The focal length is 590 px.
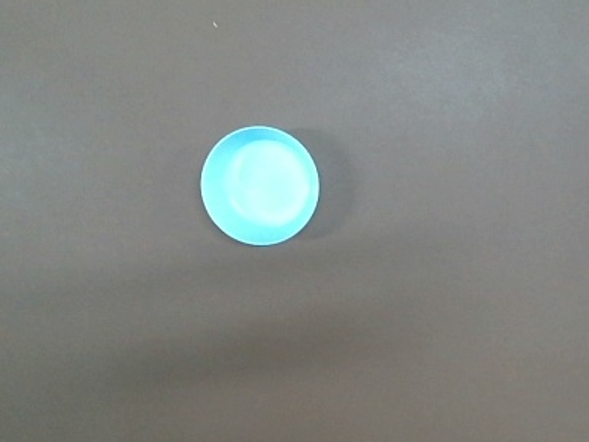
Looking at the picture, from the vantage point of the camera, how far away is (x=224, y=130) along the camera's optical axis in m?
0.65

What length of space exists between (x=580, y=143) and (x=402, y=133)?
0.623ft

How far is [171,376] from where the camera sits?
68.6 centimetres

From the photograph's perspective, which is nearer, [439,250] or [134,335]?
[439,250]

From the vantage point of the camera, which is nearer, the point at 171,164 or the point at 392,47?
the point at 392,47

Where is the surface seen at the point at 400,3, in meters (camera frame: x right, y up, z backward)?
(0.110, 0.224, -0.606)

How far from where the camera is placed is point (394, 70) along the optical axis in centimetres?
61.4

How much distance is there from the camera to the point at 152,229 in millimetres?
670

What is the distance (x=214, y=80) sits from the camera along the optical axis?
0.64 m

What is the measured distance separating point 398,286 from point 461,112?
0.20 metres

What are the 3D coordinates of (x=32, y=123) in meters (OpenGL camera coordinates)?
(-0.280, 0.104, -0.676)

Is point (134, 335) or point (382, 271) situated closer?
point (382, 271)

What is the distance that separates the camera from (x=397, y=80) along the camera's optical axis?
614 mm

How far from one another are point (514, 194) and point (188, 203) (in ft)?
1.16

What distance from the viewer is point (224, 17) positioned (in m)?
0.63

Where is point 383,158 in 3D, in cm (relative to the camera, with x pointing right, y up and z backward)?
(9.6, 6.7, -62.5)

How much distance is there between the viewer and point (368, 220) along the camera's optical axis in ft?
2.08

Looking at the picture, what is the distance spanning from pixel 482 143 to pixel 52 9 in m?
0.47

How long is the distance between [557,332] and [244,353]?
1.160ft

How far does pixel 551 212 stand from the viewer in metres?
0.60

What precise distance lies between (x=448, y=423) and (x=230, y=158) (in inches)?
15.08
